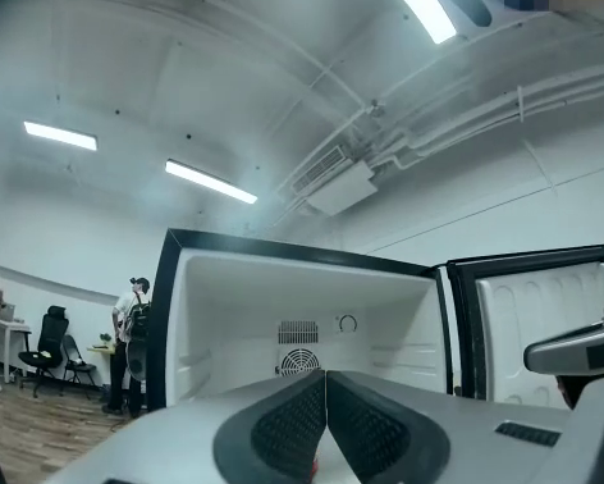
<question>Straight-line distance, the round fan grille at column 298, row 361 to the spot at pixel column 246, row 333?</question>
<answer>approximately 12 centimeters</answer>
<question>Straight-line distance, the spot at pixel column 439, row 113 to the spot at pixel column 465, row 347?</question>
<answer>approximately 264 centimeters</answer>
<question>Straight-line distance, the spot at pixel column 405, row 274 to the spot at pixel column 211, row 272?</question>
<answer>approximately 27 centimeters</answer>
